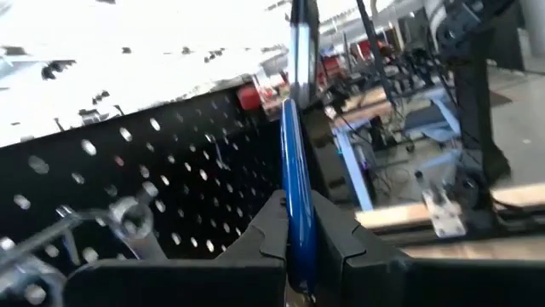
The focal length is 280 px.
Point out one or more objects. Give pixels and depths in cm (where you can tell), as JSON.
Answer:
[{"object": "silver wrench", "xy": [128, 217]}, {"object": "blue-handled hex key", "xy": [293, 188]}, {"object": "metal shaft", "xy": [300, 34], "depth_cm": 21.4}]

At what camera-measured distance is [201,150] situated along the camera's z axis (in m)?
0.228

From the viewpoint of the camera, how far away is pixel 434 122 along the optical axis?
6.972 feet

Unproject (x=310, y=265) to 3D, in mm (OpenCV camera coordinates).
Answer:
(10, 30, 74)

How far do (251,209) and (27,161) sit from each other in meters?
0.169

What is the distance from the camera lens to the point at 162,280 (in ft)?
0.116

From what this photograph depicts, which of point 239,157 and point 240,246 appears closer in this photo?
point 240,246

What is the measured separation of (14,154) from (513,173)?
286.6 cm

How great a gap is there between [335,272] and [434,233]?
613 millimetres

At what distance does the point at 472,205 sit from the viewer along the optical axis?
0.513m

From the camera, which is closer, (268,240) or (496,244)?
(268,240)

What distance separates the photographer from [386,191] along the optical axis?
2.507 metres

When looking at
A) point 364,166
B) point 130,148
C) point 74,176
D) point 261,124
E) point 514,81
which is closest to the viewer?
point 74,176

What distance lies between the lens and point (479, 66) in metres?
0.428

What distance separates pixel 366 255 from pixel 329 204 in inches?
1.23

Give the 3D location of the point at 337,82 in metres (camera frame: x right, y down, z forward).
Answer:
(0.530, -0.614, 2.306)

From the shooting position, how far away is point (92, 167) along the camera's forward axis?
0.472 feet

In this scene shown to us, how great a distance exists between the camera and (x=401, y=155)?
123.27 inches
